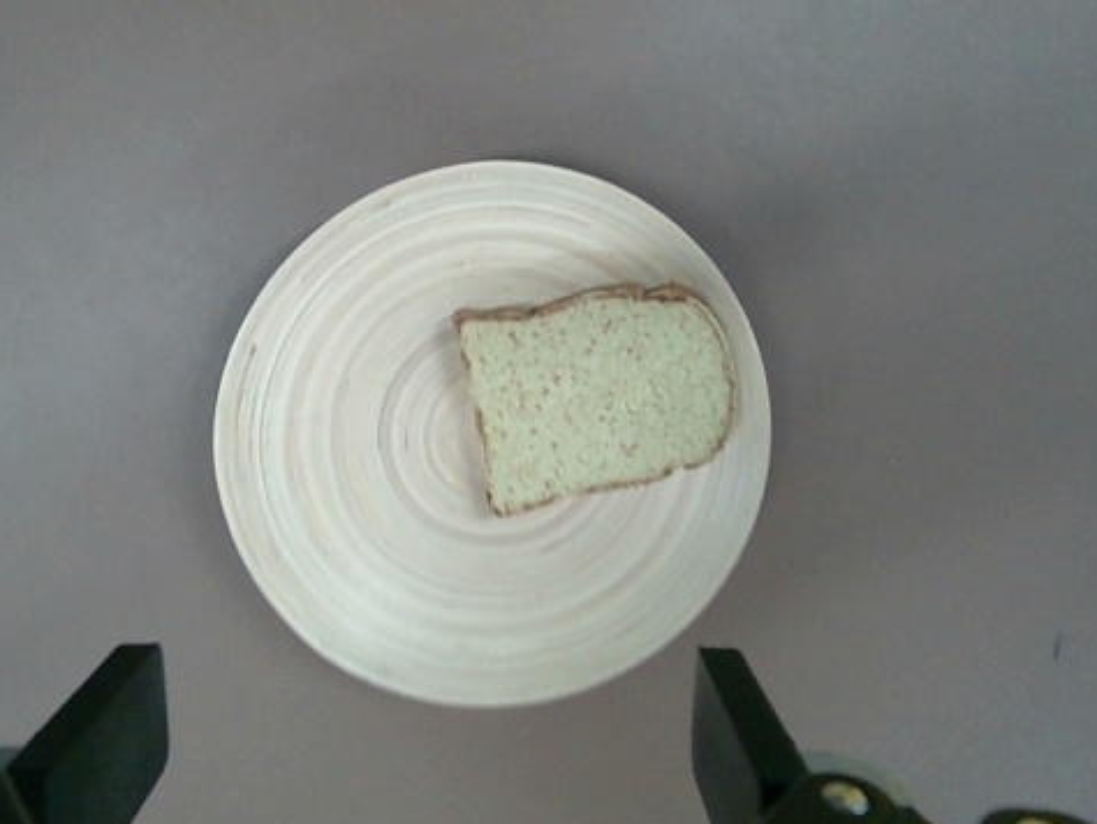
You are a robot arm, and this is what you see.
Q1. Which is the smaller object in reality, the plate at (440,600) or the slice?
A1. the slice

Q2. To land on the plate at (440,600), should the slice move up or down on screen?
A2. down

